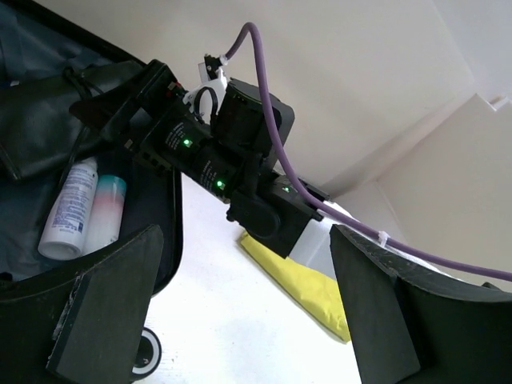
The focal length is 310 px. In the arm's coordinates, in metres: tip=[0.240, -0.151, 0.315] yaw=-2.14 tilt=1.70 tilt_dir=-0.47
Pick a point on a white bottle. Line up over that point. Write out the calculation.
White bottle: pixel (70, 210)
Where the gripper would land: below the image
Offset right in the image ≈ -0.076 m
Offset up in the image ≈ 0.164 m
Image right, in the arm's axes = (cos(yaw), sin(yaw)) = (cos(-2.14), sin(-2.14)) = (-0.539, -0.842)
Image up, in the arm's axes = (-sin(yaw), cos(yaw)) = (0.842, -0.539)
Move = offset right * image right + offset up * image up = -0.076 * (-0.539, -0.842) + 0.164 * (0.842, -0.539) = (0.179, -0.024) m
Target = tip + move = (0.240, -0.151) + (0.179, -0.024) = (0.419, -0.175) m
Length of the move = sqrt(0.179^2 + (-0.024)^2) = 0.181 m
Lined up to begin with (within 0.02 m)? 0.181 >= 0.02, so no
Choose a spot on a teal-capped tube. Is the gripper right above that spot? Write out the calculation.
Teal-capped tube: pixel (107, 212)
Where the gripper would land: below the image
Offset right in the image ≈ -0.039 m
Offset up in the image ≈ 0.190 m
Image right, in the arm's axes = (cos(yaw), sin(yaw)) = (cos(-2.14), sin(-2.14)) = (-0.539, -0.842)
Image up, in the arm's axes = (-sin(yaw), cos(yaw)) = (0.842, -0.539)
Move = offset right * image right + offset up * image up = -0.039 * (-0.539, -0.842) + 0.190 * (0.842, -0.539) = (0.181, -0.070) m
Target = tip + move = (0.240, -0.151) + (0.181, -0.070) = (0.421, -0.221) m
Length of the move = sqrt(0.181^2 + (-0.070)^2) = 0.194 m
Lined up (within 0.02 m)? 0.194 >= 0.02, so no
